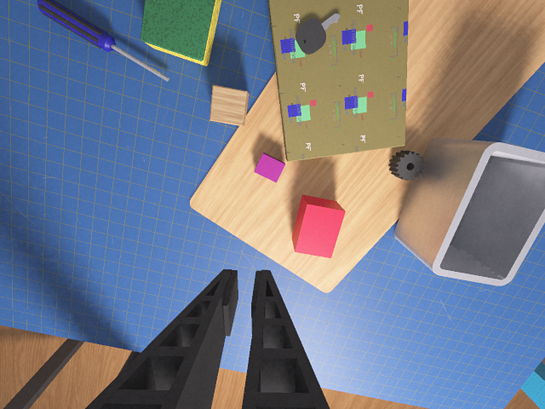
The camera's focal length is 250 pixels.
what's the real distance the box at pixel column 341, row 77 to the cube at pixel column 228, row 106
A rough figure will do.
=> approximately 12 cm
how far is the key at pixel column 313, row 34 from the block at pixel column 269, row 167 in real life
A rough figure will do.
=> approximately 14 cm
From the camera, how far is the key at pixel column 313, row 34? A rough figure will do.
=> approximately 25 cm
The sponge at pixel column 181, row 27 to the gear at pixel column 401, row 164, how far? A rough figure will do.
=> approximately 28 cm
How far off is the screwdriver at pixel column 86, row 30 from the surface at column 276, row 200? A rough figure will do.
=> approximately 27 cm
Compute the norm of the vector from the surface at column 7, row 63 to the surface at column 18, row 371. A rough figure will do.
=> approximately 207 cm
What is the direct line distance between the surface at column 243, row 42 and the surface at column 69, row 89? A rough figure will do.
=> approximately 20 cm
camera to the sponge at pixel column 181, row 27 distance pls
A rough figure will do.
=> approximately 25 cm
